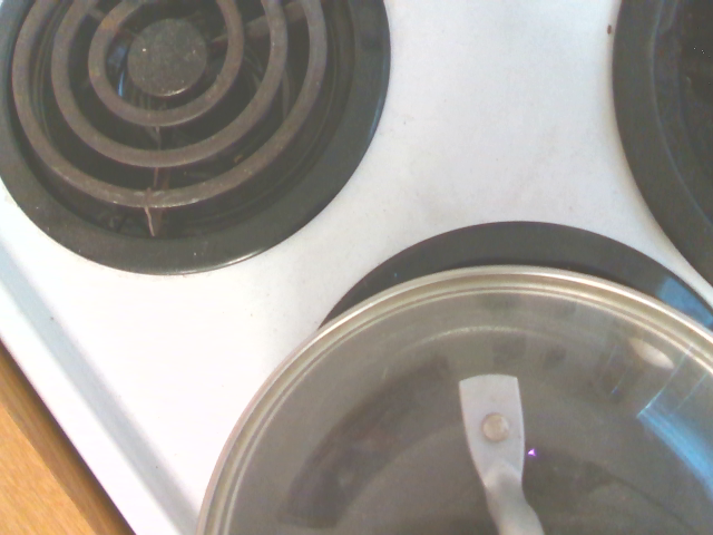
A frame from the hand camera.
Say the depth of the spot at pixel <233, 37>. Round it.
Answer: The spot at pixel <233, 37> sits about 30 centimetres away.
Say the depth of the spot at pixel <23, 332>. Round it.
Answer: The spot at pixel <23, 332> sits about 29 centimetres away.
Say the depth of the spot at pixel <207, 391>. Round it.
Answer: The spot at pixel <207, 391> sits about 28 centimetres away.
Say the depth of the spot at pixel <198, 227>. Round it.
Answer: The spot at pixel <198, 227> sits about 29 centimetres away.
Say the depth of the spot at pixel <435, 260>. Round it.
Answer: The spot at pixel <435, 260> sits about 28 centimetres away.
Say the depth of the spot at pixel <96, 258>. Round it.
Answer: The spot at pixel <96, 258> sits about 30 centimetres away.
